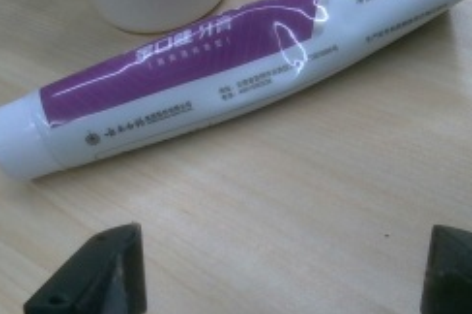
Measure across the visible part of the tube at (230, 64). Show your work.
Real size ~ 3.6 cm
Endpoints: (213, 15), (247, 110)
Apparent size = sqrt((247 - 213)**2 + (110 - 15)**2) = 101 px
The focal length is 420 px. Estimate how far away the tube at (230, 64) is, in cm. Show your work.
Depth = focal length * real size / apparent size = 420 * 3.6 / 101 = 15.0 cm
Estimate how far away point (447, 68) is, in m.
0.167
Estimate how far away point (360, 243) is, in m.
0.134
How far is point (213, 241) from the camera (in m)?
0.141
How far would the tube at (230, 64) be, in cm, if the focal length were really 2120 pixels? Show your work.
Depth = focal length * real size / apparent size = 2120 * 3.6 / 101 = 75.6 cm
